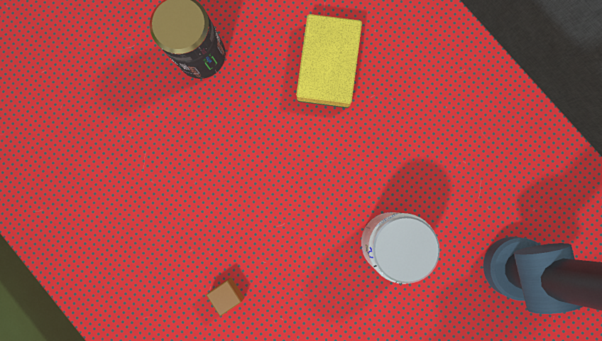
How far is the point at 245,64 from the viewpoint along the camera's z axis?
2.267 ft

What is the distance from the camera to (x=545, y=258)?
53.9cm

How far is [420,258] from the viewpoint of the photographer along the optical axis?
22.07 inches

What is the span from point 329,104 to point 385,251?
0.696 feet

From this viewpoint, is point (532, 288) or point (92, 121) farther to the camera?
point (92, 121)

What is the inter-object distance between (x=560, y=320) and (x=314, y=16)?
497 mm

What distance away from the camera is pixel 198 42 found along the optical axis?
1.873 ft

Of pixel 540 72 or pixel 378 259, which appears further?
pixel 540 72

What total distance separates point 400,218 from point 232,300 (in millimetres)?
232

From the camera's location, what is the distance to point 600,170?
0.672 meters

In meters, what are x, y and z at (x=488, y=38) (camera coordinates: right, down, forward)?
(0.248, -0.174, 0.687)

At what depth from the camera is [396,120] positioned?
2.238ft

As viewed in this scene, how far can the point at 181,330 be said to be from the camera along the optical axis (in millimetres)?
669

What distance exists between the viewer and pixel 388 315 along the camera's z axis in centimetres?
66.5

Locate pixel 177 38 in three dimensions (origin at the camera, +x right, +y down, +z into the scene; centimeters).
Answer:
(-13.6, -14.5, 57.0)

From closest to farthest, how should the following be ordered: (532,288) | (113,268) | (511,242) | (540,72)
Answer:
(532,288) < (511,242) < (113,268) < (540,72)

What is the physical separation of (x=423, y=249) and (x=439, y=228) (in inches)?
4.72

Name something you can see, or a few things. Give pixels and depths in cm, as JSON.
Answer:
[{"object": "sponge", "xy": [329, 61], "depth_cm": 65.5}, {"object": "can", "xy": [188, 37], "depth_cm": 57.0}, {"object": "block", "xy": [225, 296], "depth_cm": 63.9}, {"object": "jar", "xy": [400, 247], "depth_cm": 56.2}]
